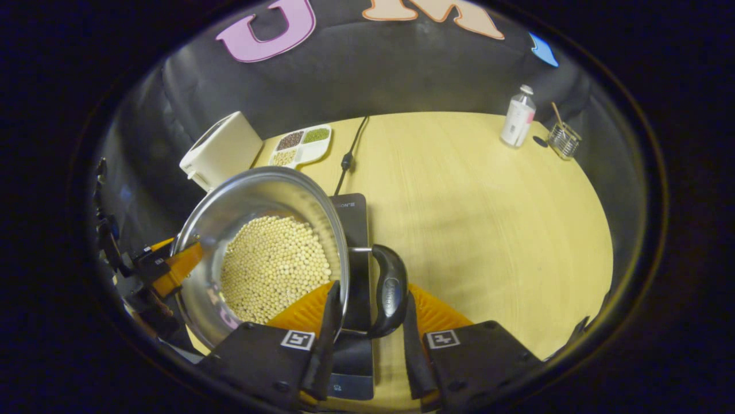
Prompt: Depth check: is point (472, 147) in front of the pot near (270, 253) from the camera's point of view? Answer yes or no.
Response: no

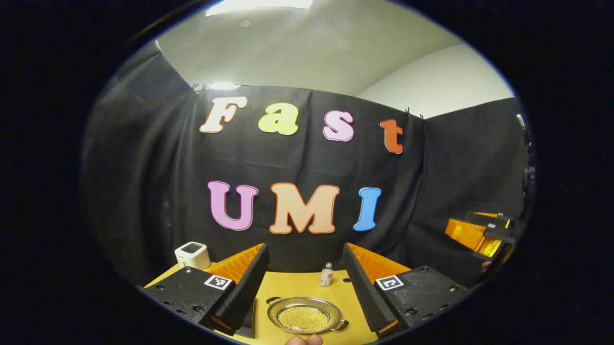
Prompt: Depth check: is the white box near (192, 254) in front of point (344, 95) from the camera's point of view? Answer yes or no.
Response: yes

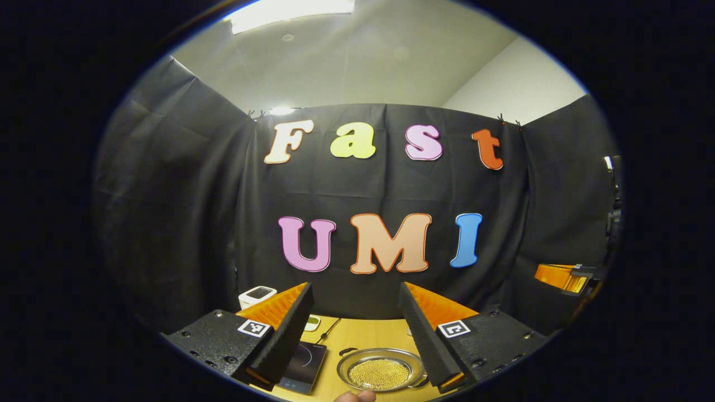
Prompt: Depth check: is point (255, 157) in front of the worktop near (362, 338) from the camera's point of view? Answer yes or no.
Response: no

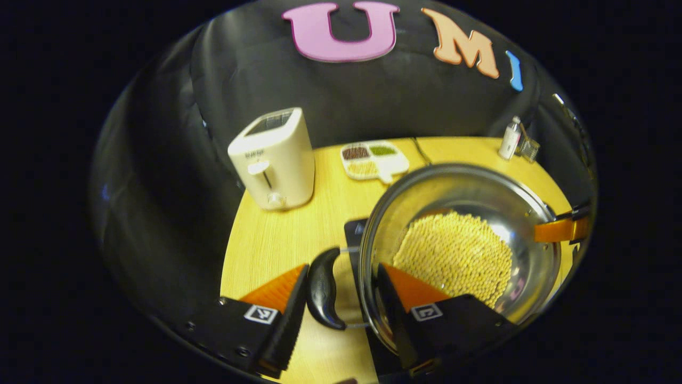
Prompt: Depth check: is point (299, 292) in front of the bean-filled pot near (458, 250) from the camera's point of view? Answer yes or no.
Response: yes

